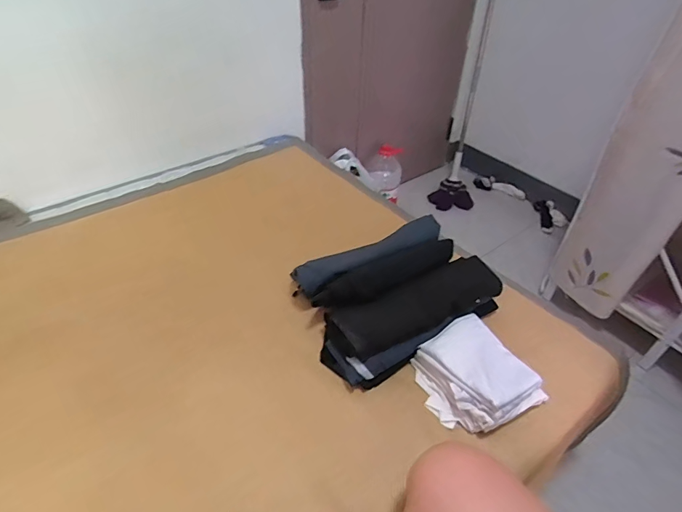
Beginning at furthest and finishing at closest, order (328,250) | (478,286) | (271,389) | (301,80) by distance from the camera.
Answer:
(301,80), (328,250), (478,286), (271,389)

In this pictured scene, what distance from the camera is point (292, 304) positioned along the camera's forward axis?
859mm

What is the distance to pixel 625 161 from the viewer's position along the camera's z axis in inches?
40.93

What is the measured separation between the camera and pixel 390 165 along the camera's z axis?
5.187 ft

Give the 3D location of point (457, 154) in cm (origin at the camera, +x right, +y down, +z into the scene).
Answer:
(50.6, -44.2, 180.0)

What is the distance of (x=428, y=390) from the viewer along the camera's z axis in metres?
0.732

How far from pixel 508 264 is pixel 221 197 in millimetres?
1219

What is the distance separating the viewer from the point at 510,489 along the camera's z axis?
47.6 cm

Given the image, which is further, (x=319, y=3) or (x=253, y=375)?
(x=319, y=3)

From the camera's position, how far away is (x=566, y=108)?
131.3 centimetres

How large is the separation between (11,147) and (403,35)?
53.93 inches

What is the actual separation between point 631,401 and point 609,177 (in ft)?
2.021

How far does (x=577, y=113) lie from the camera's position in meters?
1.266

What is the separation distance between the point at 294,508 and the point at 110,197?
90.3cm

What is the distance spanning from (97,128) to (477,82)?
1370 millimetres

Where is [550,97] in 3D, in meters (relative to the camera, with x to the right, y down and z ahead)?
(0.687, -0.518, 1.350)

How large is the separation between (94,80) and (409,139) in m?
1.177

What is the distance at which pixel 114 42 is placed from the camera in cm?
110.2

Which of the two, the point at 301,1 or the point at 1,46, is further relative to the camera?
the point at 301,1

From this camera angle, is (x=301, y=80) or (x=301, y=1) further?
(x=301, y=80)

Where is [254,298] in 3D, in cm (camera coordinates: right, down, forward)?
(-17.7, 8.8, 85.0)

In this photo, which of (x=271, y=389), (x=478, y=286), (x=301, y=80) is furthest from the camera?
(x=301, y=80)

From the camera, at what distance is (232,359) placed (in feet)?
2.510
